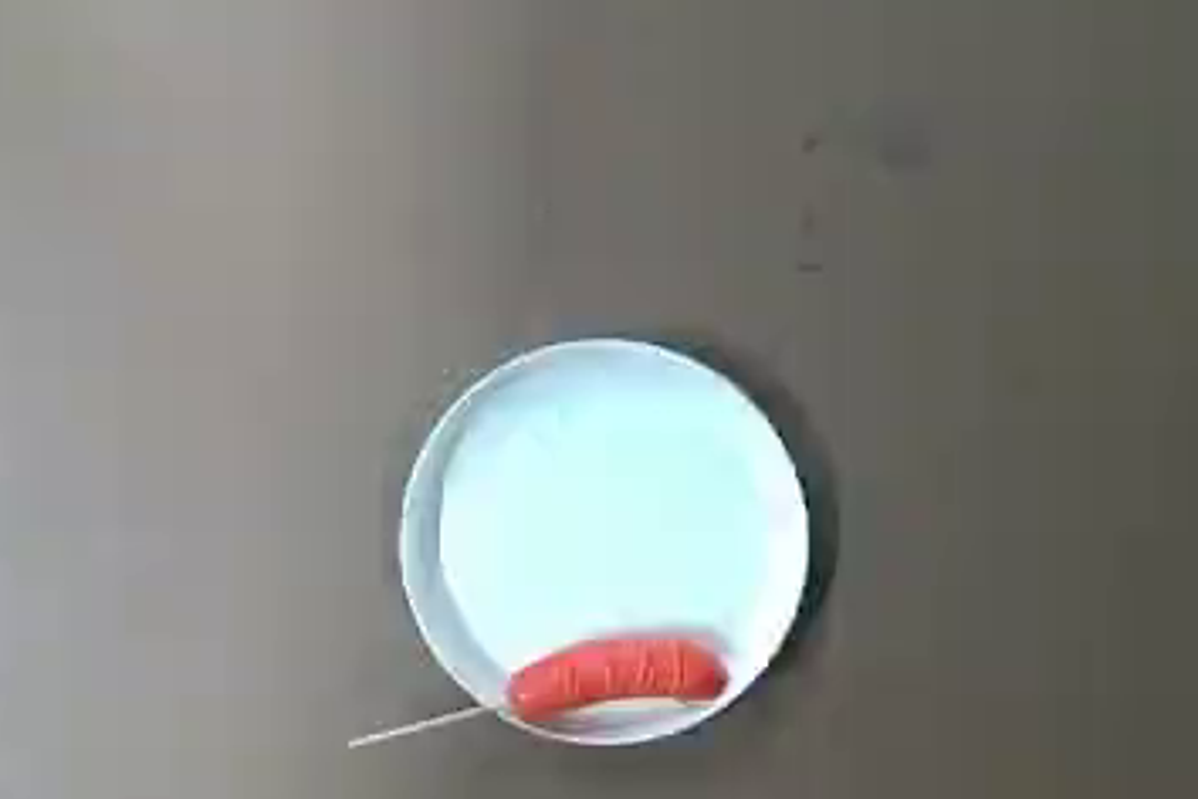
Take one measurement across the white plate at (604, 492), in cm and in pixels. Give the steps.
True size ≈ 18.4 cm
Opposite edges: (401, 541), (807, 541)
Size in pixels = 807 − 401 = 406 px
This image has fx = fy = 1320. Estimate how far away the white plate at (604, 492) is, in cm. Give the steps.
Depth = focal length × true size / size in pixels = 1320 × 18.4 / 406 = 59.8 cm
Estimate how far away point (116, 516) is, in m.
0.636
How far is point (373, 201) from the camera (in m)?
0.616
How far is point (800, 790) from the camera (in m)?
0.607
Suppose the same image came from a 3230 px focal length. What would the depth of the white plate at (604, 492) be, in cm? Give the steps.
Depth = focal length × true size / size in pixels = 3230 × 18.4 / 406 = 146.4 cm
